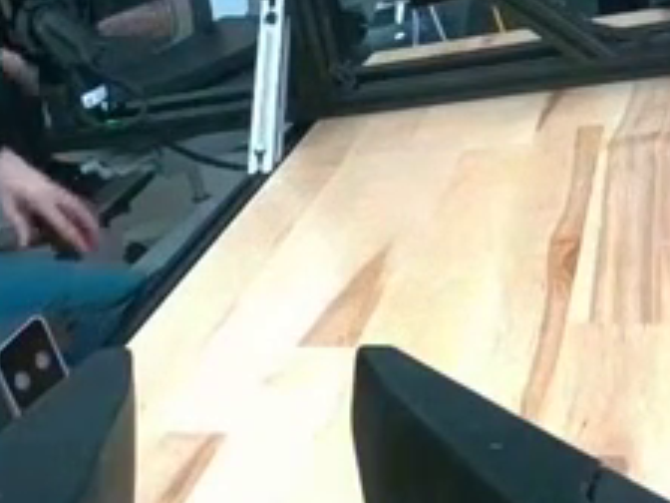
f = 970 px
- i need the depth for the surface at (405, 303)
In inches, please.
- Roughly 19.9 in.
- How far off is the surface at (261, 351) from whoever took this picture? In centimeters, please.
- Roughly 49.3 cm.
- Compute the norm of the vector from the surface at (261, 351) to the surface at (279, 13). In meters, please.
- Roughly 0.375 m.
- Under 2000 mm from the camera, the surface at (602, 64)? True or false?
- True.
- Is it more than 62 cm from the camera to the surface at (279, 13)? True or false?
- True.
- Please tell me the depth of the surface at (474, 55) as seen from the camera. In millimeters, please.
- Roughly 824 mm.
